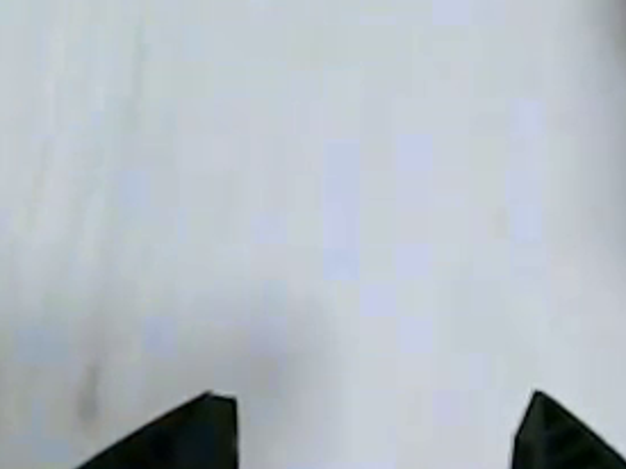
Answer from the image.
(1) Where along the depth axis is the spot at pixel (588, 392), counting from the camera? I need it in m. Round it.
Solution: About 0.17 m
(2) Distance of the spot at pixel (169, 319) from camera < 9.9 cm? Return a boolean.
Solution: False
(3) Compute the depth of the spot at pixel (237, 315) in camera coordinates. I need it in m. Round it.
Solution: About 0.18 m
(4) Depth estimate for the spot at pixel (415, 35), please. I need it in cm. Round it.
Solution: About 20 cm
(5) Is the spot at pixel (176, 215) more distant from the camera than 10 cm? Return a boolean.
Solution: True
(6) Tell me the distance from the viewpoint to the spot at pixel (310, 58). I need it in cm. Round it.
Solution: About 20 cm
